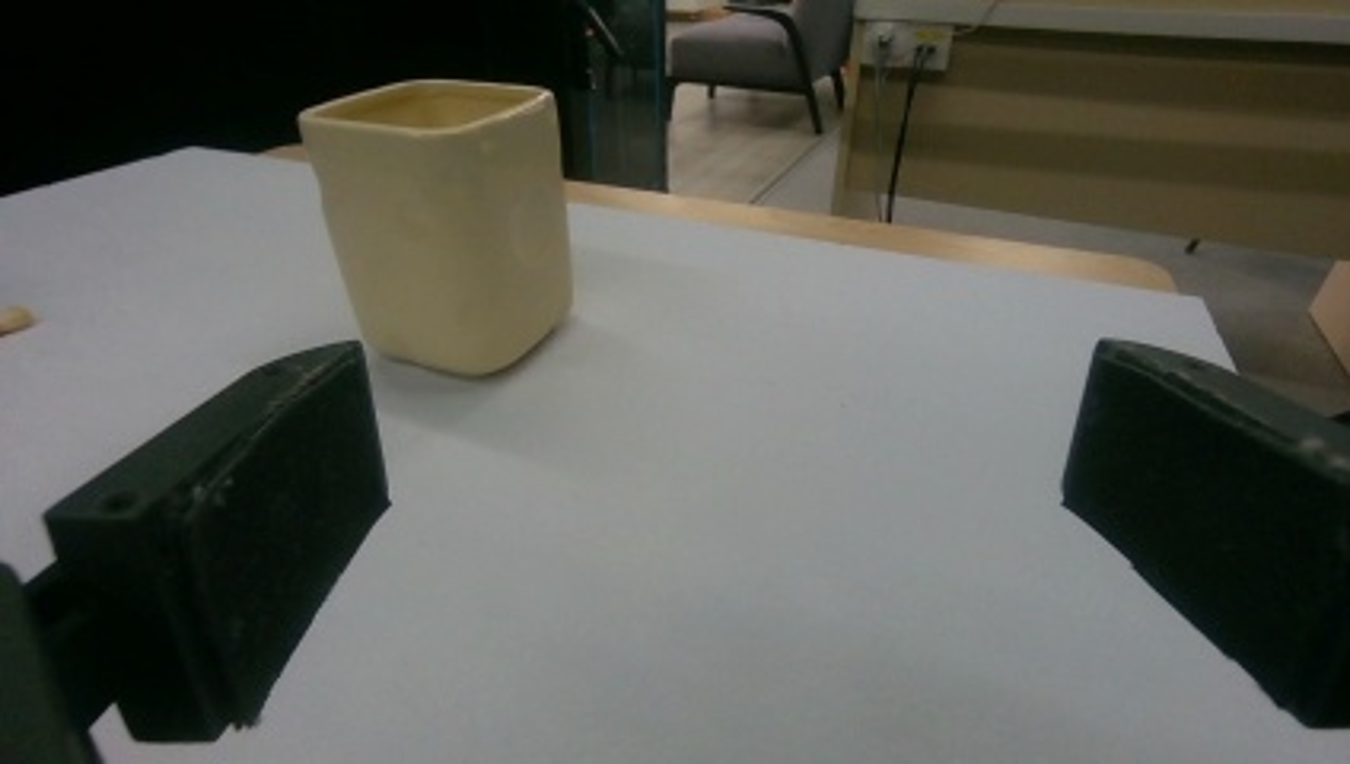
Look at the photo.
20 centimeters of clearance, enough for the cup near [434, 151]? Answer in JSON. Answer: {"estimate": true}
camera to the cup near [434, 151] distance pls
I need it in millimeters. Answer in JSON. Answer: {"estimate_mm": 252}
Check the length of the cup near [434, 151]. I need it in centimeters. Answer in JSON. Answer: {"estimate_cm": 14.0}
